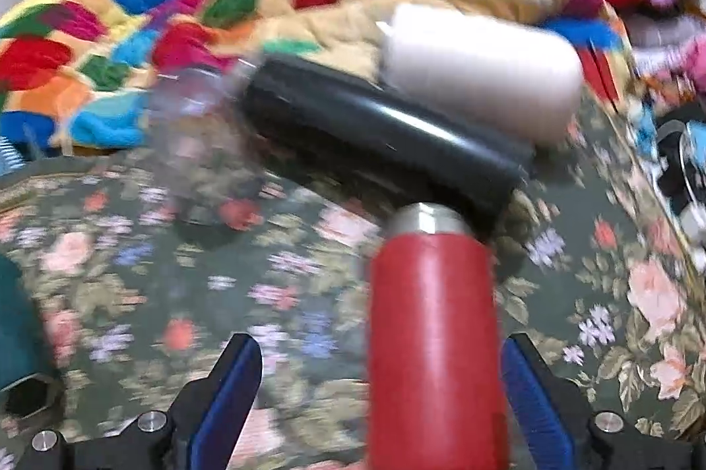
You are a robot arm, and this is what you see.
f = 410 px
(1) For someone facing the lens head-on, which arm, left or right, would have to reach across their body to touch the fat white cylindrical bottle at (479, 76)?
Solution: Right.
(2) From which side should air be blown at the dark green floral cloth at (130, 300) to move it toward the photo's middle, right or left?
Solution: Left.
